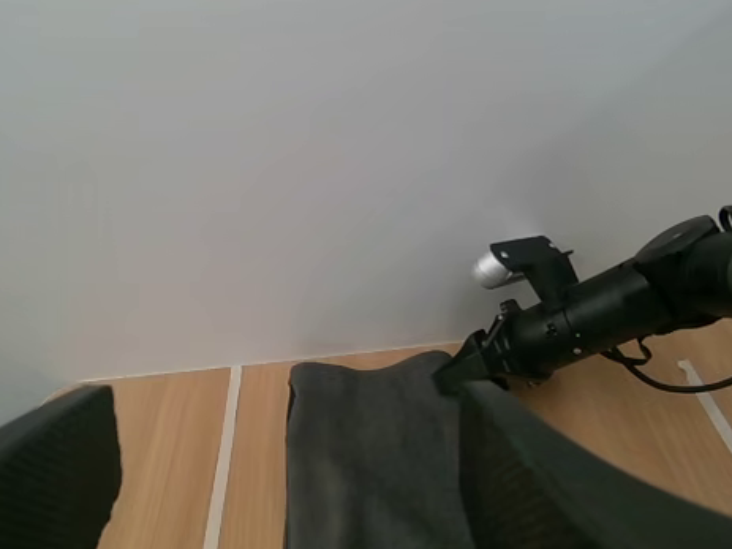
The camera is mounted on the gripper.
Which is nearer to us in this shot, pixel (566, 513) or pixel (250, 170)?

pixel (566, 513)

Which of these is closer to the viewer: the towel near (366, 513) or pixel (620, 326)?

pixel (620, 326)

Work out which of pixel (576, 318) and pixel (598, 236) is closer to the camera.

pixel (576, 318)

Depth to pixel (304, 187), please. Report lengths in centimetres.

about 52.2 centimeters

